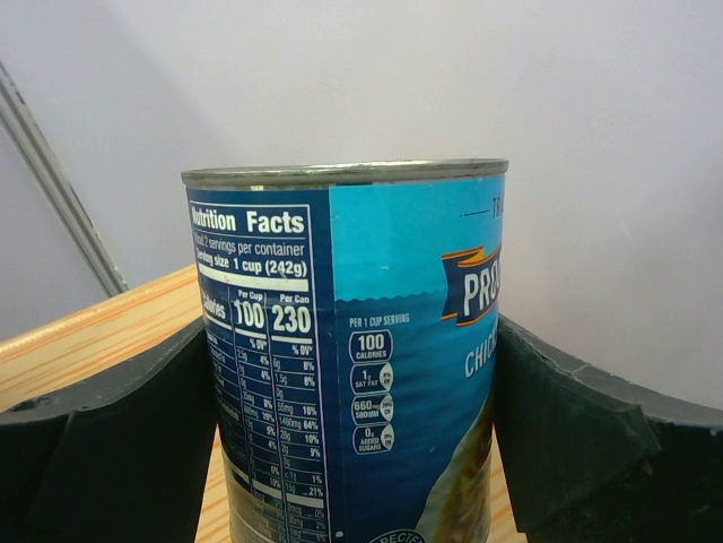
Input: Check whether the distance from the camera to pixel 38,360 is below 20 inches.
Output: yes
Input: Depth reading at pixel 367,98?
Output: about 14.9 inches
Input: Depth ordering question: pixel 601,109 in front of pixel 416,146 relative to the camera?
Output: yes
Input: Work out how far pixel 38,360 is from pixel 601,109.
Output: about 17.1 inches
